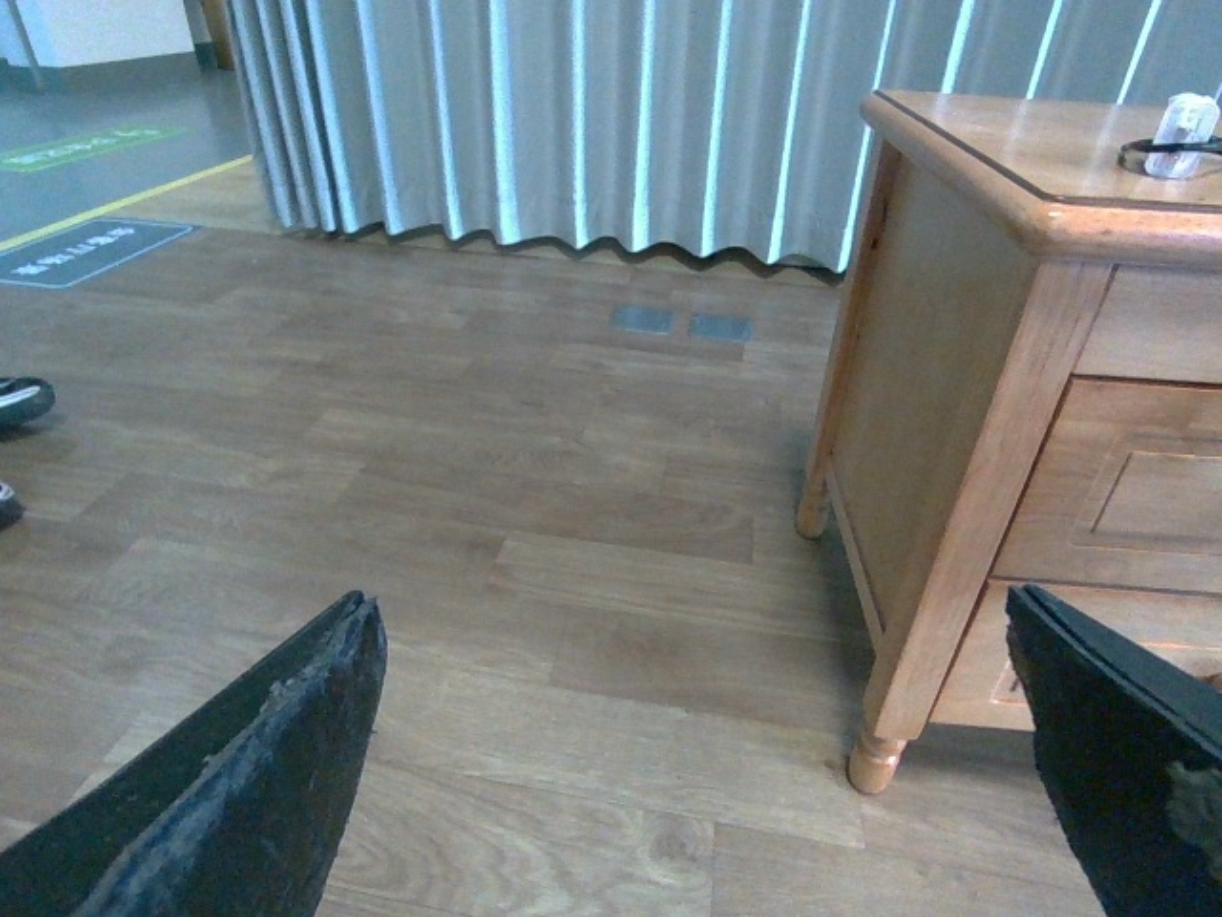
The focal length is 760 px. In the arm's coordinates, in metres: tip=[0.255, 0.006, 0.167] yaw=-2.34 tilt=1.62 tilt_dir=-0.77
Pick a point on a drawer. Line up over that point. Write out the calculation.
Drawer: at (1156, 329)
Going straight down, the gripper lands: below the image
Error right in the image ≈ 0.287 m
Error up in the image ≈ 0.314 m
Image right, in the arm's axes = (cos(yaw), sin(yaw)) = (cos(-2.34), sin(-2.34)) = (-0.696, -0.718)
Image up, in the arm's axes = (-sin(yaw), cos(yaw)) = (0.718, -0.696)
Move = error right × image right + error up × image up = 0.287 × (-0.696, -0.718) + 0.314 × (0.718, -0.696) = (0.026, -0.425) m
New position = tip + move = (0.255, 0.006) + (0.026, -0.425) = (0.281, -0.419) m
Distance to move = √(0.026² + (-0.425)²) = 0.426 m
Already lined up (within 0.02 m)? 0.426 ≥ 0.02, so no
